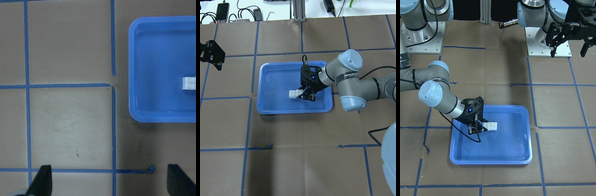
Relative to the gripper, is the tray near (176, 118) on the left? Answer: No
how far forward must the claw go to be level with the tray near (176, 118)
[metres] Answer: Approximately 0.318 m
